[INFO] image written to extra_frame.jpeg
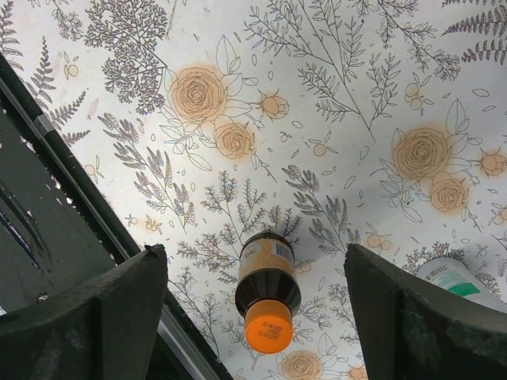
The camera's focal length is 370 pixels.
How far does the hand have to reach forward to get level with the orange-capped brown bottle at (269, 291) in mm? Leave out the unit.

24

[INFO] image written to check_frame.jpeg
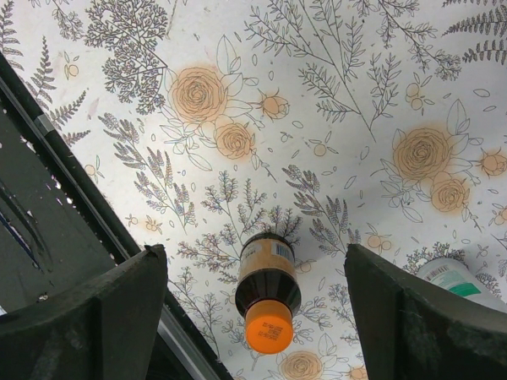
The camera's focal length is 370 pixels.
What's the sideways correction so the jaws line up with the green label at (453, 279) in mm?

right: 149

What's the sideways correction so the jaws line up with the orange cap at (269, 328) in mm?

right: 7

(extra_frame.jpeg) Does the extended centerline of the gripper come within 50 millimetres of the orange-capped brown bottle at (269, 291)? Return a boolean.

False

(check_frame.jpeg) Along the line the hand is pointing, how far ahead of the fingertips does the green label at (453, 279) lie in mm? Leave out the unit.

52

